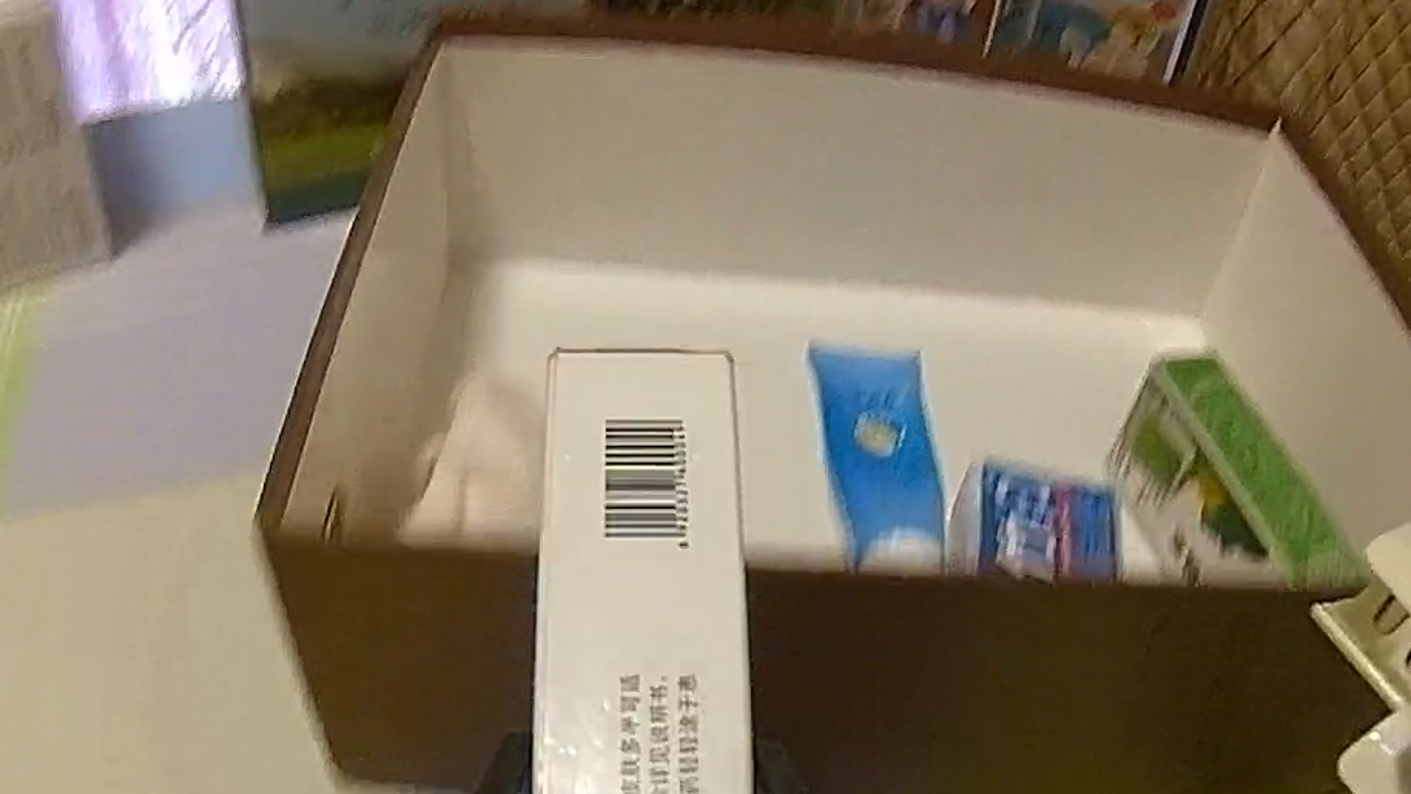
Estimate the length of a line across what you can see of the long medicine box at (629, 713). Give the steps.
Actual span ≈ 2.6 cm
Edges: (534, 713), (751, 713)
Span in the image = 751 - 534 = 217 px
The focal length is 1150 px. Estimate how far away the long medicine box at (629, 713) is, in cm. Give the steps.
Depth = focal length · actual span / span in the image = 1150 · 2.6 / 217 = 13.8 cm
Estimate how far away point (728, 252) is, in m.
0.467
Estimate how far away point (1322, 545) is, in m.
0.323
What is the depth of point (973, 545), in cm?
35.5
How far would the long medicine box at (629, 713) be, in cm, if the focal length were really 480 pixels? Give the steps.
Depth = focal length · actual span / span in the image = 480 · 2.6 / 217 = 5.8 cm
